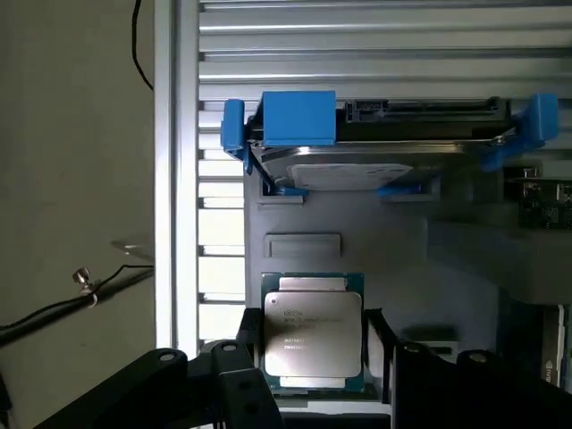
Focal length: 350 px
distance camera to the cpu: 0.142 meters
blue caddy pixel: x=299, y=119
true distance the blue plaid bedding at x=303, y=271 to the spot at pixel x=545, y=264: no blue plaid bedding visible
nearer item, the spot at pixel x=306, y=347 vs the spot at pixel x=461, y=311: the spot at pixel x=306, y=347
